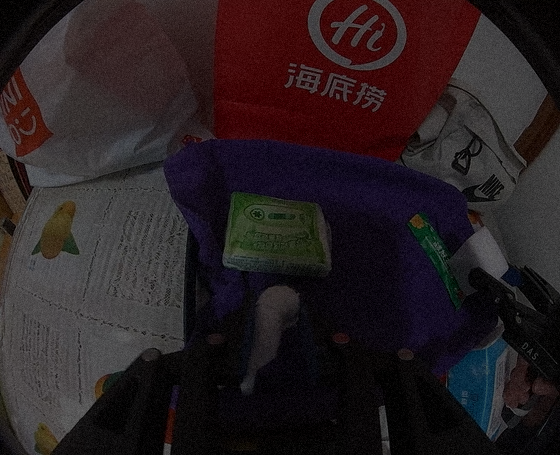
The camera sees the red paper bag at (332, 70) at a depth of 13.6 cm.
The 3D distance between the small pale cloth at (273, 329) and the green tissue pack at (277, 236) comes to 5.9 cm.
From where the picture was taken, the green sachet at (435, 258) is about 19.2 cm away.
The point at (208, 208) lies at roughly 13.7 cm from the camera.
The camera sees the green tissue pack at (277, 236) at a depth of 13.6 cm.
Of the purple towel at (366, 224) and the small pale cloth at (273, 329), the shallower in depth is the small pale cloth.
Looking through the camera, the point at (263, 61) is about 13.3 cm away.
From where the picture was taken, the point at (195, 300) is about 11.9 cm away.
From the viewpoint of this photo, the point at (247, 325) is 8.3 cm away.
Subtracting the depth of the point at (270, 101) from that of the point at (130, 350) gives -5.8 cm.
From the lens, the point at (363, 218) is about 19.7 cm away.
